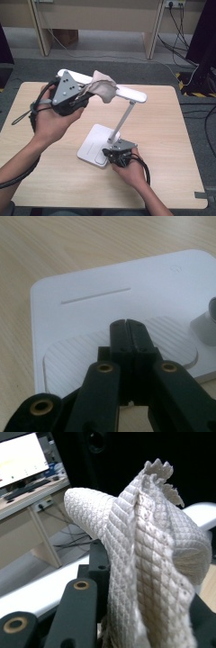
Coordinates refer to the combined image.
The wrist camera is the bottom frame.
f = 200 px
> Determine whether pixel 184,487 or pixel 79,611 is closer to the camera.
Pixel 79,611
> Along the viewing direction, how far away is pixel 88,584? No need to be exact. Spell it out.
Eight centimetres
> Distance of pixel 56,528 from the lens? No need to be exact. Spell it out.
One hundred eighty-two centimetres
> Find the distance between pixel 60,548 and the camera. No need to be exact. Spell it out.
Two hundred twenty-six centimetres
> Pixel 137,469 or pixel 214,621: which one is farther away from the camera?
Pixel 137,469
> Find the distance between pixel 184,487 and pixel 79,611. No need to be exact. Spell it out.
One hundred twenty-five centimetres
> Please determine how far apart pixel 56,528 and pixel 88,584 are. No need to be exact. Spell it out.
One hundred eighty-one centimetres
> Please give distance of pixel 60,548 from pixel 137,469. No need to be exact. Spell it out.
One hundred thirty-five centimetres
